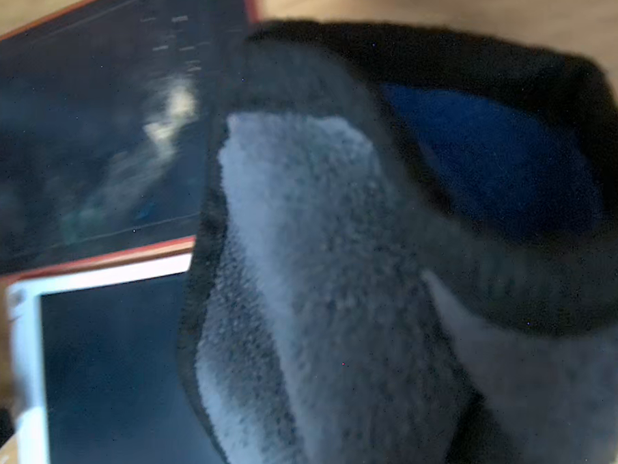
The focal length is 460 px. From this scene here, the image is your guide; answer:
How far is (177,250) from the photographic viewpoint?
0.823ft

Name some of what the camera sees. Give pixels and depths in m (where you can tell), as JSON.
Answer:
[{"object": "grey cloth", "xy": [371, 291]}, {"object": "red-framed tablet", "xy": [93, 127], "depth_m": 0.275}]

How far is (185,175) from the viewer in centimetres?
24.9

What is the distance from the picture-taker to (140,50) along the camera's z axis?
26.1 centimetres

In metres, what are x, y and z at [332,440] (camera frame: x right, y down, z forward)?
(0.003, 0.025, 0.062)

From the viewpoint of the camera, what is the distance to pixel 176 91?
0.251 m

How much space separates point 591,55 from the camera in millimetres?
173

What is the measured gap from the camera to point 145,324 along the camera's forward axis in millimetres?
259

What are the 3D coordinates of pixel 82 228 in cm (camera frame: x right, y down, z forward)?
(-12.8, -0.3, 27.7)

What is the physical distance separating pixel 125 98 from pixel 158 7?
0.050 metres

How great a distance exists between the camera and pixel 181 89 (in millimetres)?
250

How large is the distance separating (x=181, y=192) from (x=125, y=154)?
1.70 inches

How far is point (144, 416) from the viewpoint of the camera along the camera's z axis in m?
0.259

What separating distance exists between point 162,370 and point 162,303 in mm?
32
